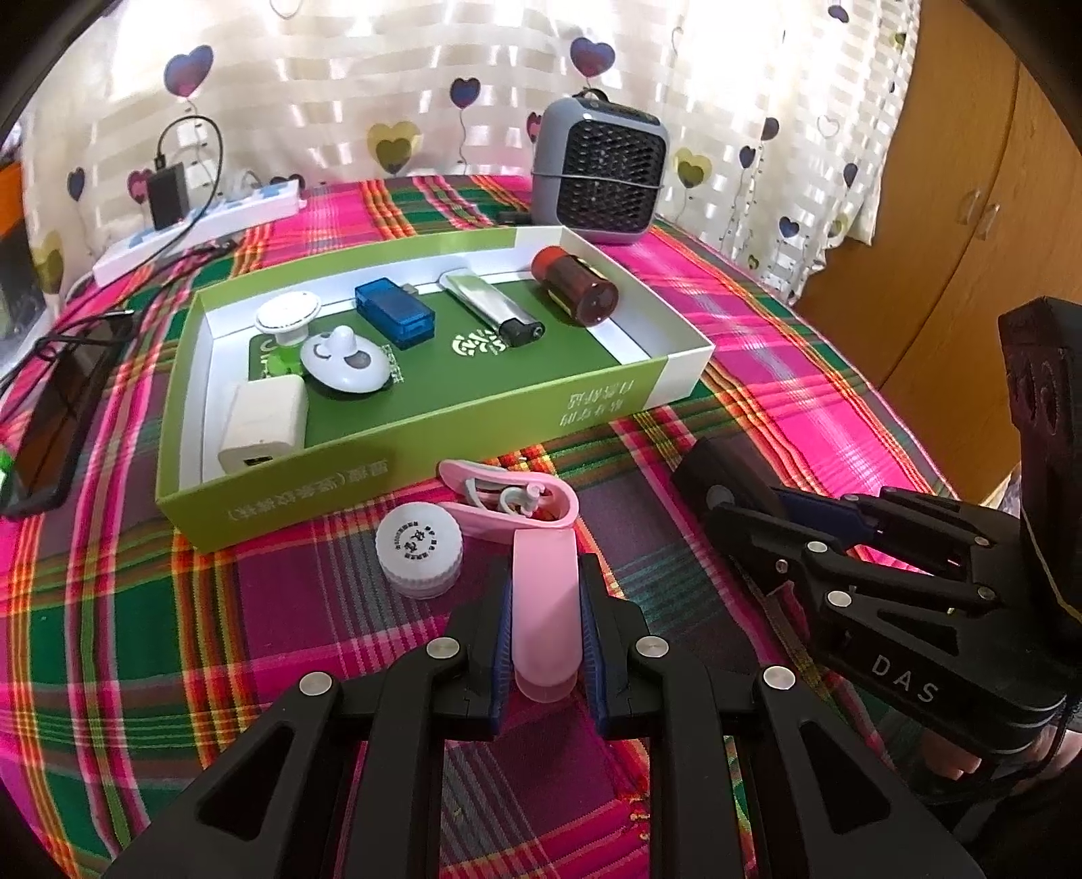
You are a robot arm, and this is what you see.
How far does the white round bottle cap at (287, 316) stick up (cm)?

roughly 3.4 centimetres

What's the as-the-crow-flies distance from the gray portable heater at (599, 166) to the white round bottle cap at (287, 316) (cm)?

roughly 26.4 centimetres

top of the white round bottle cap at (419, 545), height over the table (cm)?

roughly 1.8 centimetres

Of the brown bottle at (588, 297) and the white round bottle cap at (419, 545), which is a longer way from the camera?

the brown bottle

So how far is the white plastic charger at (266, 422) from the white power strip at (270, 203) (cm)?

roughly 33.0 centimetres

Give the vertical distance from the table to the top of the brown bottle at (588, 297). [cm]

roughly 3.3 centimetres

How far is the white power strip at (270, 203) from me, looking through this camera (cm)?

roughly 28.8 centimetres

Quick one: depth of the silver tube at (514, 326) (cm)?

roughly 20.7 centimetres

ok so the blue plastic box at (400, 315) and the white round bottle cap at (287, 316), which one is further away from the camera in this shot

the blue plastic box

